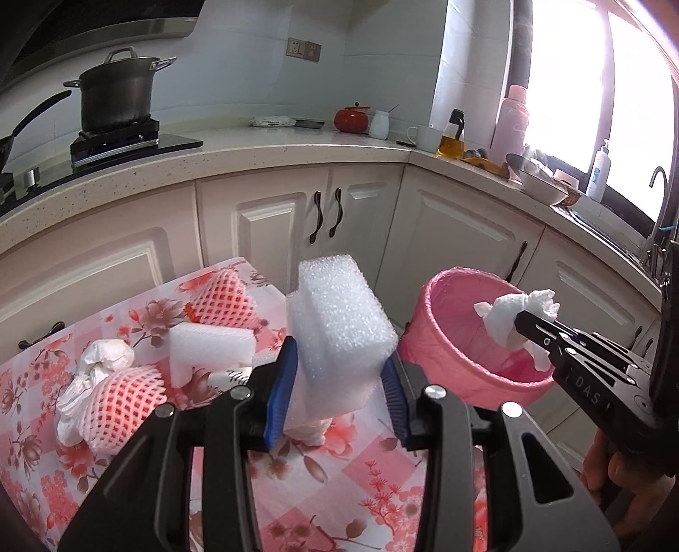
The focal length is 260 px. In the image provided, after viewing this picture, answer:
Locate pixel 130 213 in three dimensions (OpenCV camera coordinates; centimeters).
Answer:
(-30.3, -9.6, 28.5)

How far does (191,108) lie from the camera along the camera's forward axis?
2.140 feet

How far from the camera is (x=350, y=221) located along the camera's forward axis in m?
0.681

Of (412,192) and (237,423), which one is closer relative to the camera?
(237,423)

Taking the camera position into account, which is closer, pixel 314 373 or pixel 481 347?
pixel 314 373

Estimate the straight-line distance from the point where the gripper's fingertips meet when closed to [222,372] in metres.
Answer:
0.146

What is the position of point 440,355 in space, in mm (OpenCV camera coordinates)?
(112, 83, 263)

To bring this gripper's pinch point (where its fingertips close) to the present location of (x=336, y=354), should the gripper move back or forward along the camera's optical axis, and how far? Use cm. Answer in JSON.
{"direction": "back", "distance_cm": 3.2}

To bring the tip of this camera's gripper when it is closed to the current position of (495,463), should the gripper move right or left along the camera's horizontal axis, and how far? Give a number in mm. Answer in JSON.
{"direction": "right", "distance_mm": 46}

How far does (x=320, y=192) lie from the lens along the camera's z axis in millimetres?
549

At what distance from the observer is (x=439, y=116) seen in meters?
0.804

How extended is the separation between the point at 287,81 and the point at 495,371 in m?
1.179

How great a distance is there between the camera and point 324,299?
117 mm

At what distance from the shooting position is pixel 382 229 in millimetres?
815

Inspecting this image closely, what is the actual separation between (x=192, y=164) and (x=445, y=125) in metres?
0.972

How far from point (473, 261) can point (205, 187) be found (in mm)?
673

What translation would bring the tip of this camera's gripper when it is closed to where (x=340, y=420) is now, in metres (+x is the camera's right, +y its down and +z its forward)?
(0.003, 0.110, 0.112)

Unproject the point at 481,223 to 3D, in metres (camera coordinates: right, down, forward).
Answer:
(0.386, -0.152, 0.617)

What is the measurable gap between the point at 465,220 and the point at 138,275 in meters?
0.759

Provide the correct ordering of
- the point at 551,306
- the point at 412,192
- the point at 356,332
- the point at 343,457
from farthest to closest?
the point at 412,192 → the point at 343,457 → the point at 551,306 → the point at 356,332

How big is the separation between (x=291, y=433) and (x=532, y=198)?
655 mm

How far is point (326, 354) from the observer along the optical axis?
10.1 centimetres

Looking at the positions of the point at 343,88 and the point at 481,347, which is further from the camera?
the point at 343,88

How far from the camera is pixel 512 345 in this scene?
0.181 metres

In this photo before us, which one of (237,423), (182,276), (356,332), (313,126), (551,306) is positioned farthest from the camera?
(313,126)

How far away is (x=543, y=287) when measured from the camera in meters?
0.527

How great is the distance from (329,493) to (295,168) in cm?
50.4
